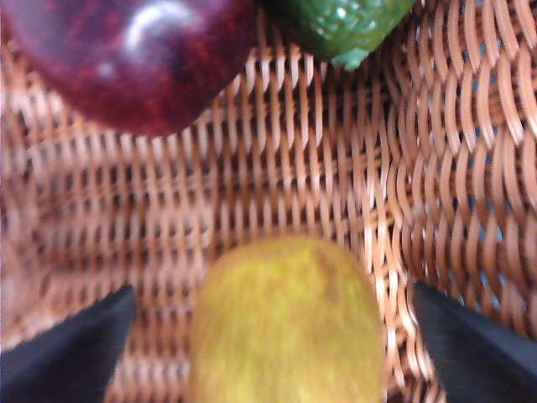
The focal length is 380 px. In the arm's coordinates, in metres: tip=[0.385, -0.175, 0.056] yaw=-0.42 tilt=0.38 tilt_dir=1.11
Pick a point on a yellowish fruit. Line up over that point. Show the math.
Yellowish fruit: pixel (285, 322)
Where the gripper would land: (277, 293)
Gap right in the picture ≈ 0.001 m
Gap up in the picture ≈ -0.002 m
Picture right, in the arm's axes = (cos(yaw), sin(yaw)) = (cos(-0.42), sin(-0.42)) = (0.913, -0.408)
Picture up, in the arm's axes = (-sin(yaw), cos(yaw)) = (0.408, 0.913)
Move = gap right · picture right + gap up · picture up = 0.001 · (0.913, -0.408) + (-0.002) · (0.408, 0.913) = (0.000, -0.002) m
Target = tip + move = (0.385, -0.175) + (0.000, -0.002) = (0.385, -0.177) m
Distance to move = √(0.000² + (-0.002)²) = 0.002 m
Lined up before moving (within 0.02 m)? 0.002 < 0.02, so yes
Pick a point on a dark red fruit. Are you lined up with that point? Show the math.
Dark red fruit: pixel (127, 60)
Where the gripper would land: (277, 293)
Gap right in the picture ≈ -0.035 m
Gap up in the picture ≈ 0.060 m
Picture right, in the arm's axes = (cos(yaw), sin(yaw)) = (cos(-0.42), sin(-0.42)) = (0.913, -0.408)
Picture up, in the arm's axes = (-sin(yaw), cos(yaw)) = (0.408, 0.913)
Move = gap right · picture right + gap up · picture up = -0.035 · (0.913, -0.408) + 0.060 · (0.408, 0.913) = (-0.007, 0.069) m
Target = tip + move = (0.385, -0.175) + (-0.007, 0.069) = (0.378, -0.106) m
Distance to move = √((-0.007)² + 0.069²) = 0.069 m
Lined up (within 0.02 m)? 0.069 ≥ 0.02, so no
